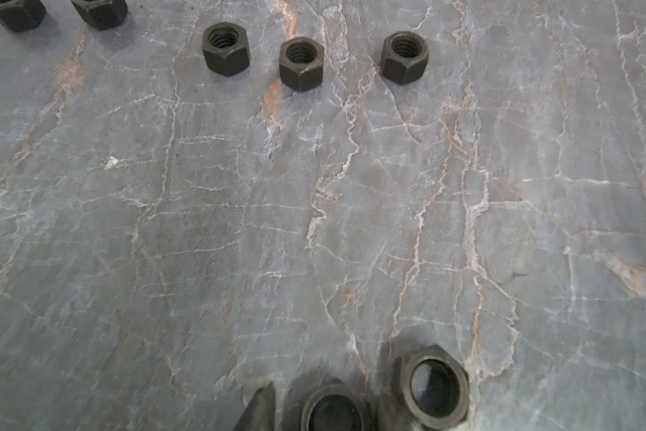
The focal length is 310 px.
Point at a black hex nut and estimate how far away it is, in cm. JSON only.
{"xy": [403, 56], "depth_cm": 15.6}
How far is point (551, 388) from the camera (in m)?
0.10
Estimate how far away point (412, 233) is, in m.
0.12
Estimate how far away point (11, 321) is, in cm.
10.7
